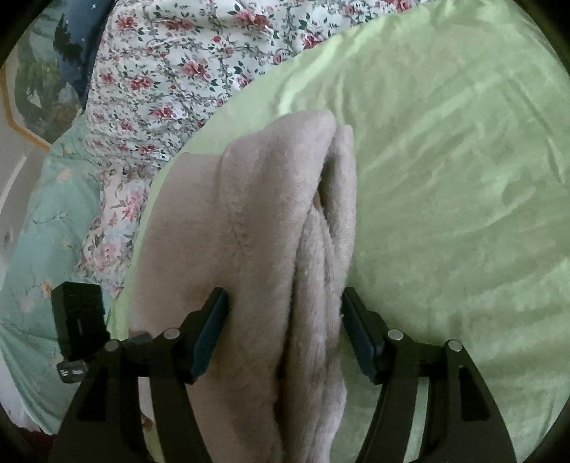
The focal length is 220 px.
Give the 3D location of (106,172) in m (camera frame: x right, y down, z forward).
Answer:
(-0.629, -0.221, 0.565)

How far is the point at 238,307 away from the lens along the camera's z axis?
10.8 centimetres

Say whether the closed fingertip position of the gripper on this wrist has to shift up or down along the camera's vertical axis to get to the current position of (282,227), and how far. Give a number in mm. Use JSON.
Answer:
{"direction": "up", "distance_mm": 40}

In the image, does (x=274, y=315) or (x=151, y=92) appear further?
(x=151, y=92)

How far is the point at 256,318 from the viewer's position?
0.098 meters

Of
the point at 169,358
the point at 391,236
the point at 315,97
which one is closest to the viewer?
the point at 169,358

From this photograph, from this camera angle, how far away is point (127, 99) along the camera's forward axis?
1.007 ft

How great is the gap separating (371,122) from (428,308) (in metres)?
0.129

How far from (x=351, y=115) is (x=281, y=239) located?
0.399 feet

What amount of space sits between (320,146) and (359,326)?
0.327ft

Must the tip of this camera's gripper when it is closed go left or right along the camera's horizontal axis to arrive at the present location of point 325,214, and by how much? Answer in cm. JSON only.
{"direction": "right", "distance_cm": 2.2}

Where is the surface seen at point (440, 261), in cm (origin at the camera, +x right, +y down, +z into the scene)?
(7.2, 1.2, 8.1)

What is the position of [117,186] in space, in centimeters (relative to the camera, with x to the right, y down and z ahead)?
(-54.9, -15.9, 55.6)

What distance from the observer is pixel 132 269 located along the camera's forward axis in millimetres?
520

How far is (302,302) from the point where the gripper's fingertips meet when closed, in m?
0.035

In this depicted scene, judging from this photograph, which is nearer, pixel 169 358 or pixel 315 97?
pixel 169 358

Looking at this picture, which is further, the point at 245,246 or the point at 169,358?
the point at 245,246

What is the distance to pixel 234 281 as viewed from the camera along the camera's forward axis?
0.392ft

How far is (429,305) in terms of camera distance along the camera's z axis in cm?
7.8

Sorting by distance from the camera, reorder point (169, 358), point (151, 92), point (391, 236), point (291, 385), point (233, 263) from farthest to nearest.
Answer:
point (151, 92), point (233, 263), point (391, 236), point (291, 385), point (169, 358)

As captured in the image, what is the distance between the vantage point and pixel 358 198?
5.07 inches

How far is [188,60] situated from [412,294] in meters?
0.428

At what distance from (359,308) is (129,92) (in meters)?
0.515

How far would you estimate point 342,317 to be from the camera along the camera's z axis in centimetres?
10.1

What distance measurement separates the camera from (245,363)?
9.4 cm

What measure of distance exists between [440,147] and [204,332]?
6.01 inches

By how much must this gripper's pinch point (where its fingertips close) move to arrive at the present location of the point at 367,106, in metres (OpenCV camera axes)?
(0.065, -0.137, 0.012)
